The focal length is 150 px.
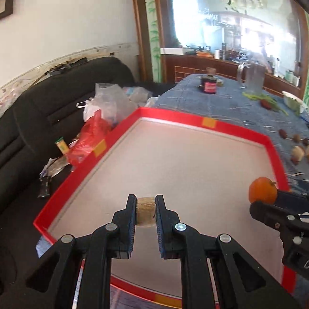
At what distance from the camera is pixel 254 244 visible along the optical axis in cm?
10.7

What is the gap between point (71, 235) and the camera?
0.209 ft

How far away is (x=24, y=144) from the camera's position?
592 mm

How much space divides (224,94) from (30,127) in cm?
96.3

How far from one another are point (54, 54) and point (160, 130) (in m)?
1.17

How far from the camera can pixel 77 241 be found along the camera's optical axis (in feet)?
0.21

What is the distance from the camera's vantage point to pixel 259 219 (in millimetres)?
98

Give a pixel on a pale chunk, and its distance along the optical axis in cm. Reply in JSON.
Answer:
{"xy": [146, 212], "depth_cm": 10.6}

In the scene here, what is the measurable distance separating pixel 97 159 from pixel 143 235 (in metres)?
0.11

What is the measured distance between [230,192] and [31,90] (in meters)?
1.05

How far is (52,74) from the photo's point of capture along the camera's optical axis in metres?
0.73

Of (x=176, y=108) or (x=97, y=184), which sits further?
(x=176, y=108)

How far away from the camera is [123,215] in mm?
89

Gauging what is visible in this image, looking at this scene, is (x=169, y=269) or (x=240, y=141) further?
(x=240, y=141)

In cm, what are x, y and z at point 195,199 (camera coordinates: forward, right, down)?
(15.4, 4.6, 4.9)

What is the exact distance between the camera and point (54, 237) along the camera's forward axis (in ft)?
0.35

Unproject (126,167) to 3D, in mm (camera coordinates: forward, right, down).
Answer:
(189, -36, 16)

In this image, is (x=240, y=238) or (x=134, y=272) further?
(x=240, y=238)
